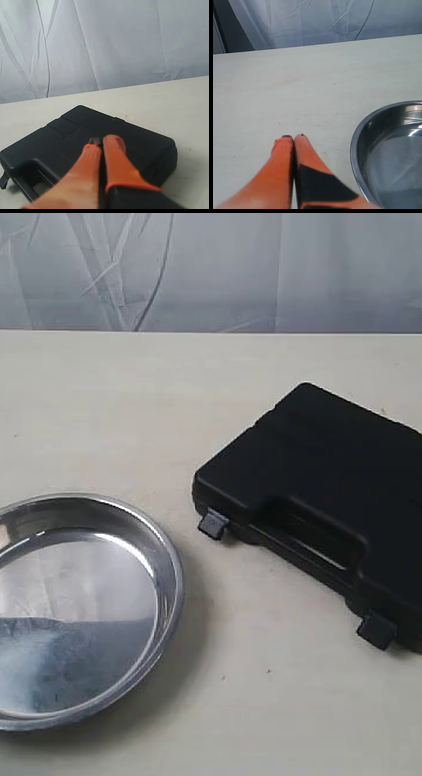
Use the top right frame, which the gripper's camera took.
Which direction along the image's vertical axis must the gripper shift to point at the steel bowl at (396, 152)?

Down.

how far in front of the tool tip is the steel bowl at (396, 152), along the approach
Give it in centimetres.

About 17.3 centimetres.

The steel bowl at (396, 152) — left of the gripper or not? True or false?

False.

